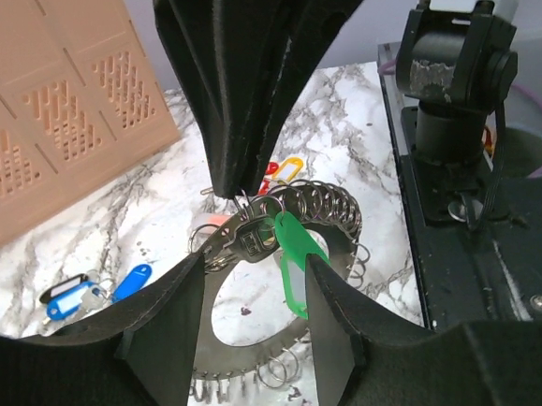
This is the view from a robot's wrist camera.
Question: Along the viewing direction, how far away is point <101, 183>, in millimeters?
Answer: 483 millimeters

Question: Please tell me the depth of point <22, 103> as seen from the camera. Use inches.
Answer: 15.3 inches

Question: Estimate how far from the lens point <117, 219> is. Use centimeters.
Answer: 42.8 centimeters

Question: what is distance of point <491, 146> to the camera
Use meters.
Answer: 0.394 meters

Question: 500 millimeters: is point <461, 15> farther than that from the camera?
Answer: no

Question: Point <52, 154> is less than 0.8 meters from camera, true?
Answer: yes

